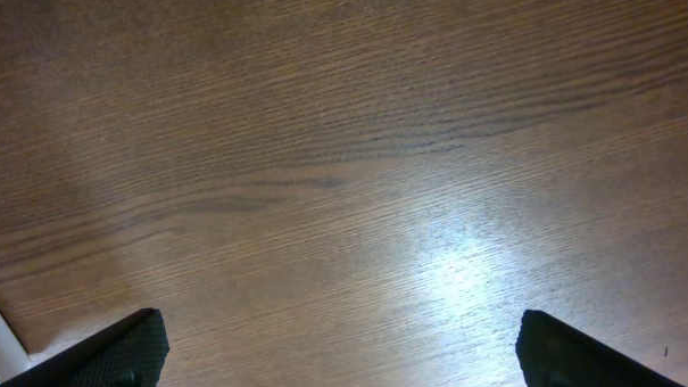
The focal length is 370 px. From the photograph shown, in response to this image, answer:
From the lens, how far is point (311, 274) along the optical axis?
0.788 feet

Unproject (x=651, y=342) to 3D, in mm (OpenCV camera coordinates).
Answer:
(245, 118, 296)

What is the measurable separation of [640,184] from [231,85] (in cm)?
27.0

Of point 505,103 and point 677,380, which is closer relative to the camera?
point 505,103

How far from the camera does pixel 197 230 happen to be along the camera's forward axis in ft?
0.73

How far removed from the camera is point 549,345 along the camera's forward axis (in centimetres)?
8.1

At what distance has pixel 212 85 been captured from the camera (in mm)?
197

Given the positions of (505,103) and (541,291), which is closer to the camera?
(505,103)

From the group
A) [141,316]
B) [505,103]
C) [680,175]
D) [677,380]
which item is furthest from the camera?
[677,380]

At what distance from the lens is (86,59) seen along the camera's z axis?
0.18 meters

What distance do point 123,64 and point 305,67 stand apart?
94 millimetres

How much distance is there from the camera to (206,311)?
0.24m

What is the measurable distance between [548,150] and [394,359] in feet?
0.59

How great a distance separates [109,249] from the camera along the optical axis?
0.22 m

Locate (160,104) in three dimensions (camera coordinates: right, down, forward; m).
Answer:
(-0.099, -0.048, 0.196)

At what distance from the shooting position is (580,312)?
27.8 cm

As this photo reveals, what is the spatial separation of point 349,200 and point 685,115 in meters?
0.22

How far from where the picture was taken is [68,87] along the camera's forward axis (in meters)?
0.19

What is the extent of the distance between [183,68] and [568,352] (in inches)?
7.90

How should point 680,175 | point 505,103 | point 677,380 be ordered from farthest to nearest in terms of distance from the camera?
point 677,380
point 680,175
point 505,103

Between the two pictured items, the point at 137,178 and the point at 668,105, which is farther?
the point at 668,105

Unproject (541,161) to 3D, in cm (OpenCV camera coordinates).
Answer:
(12.5, -2.0, 23.4)

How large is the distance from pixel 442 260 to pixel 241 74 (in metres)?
0.17
